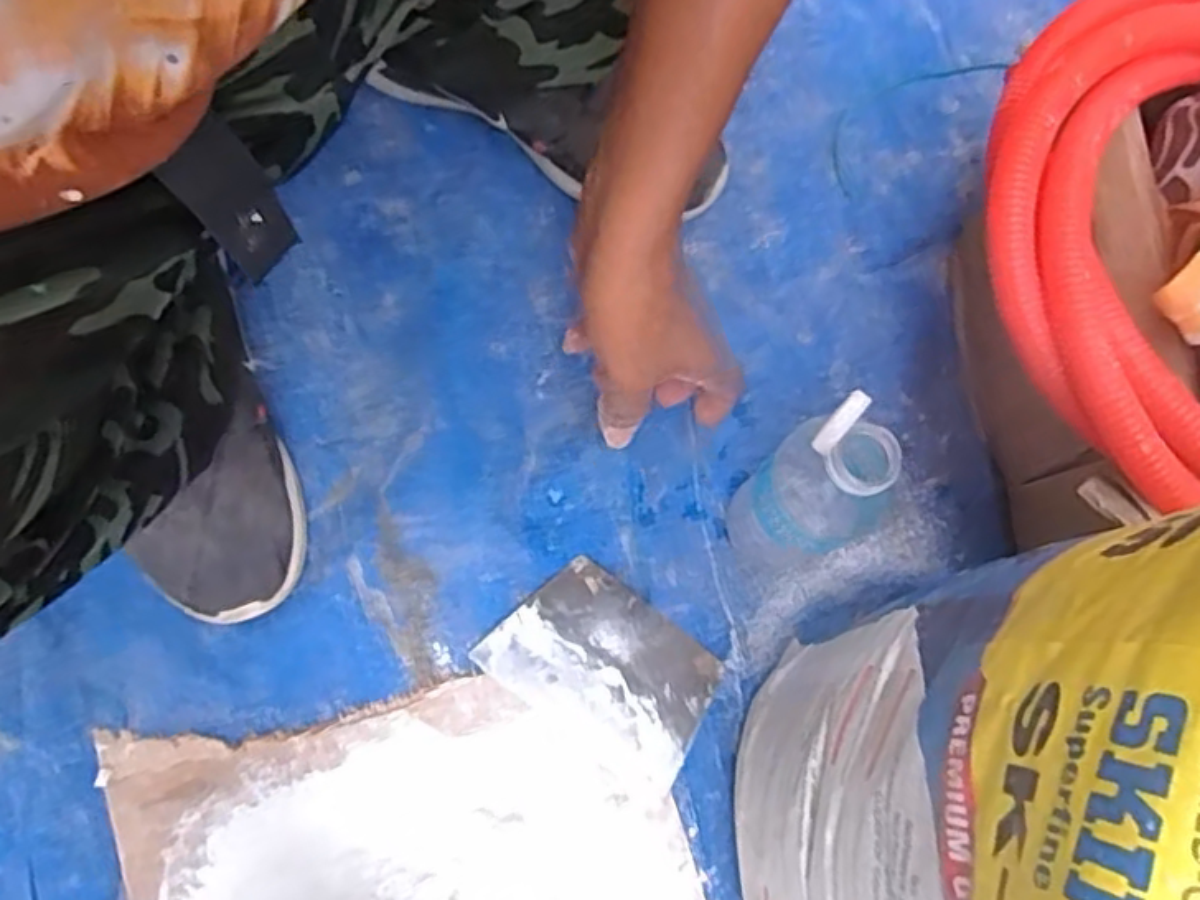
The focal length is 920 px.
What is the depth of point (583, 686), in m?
0.57
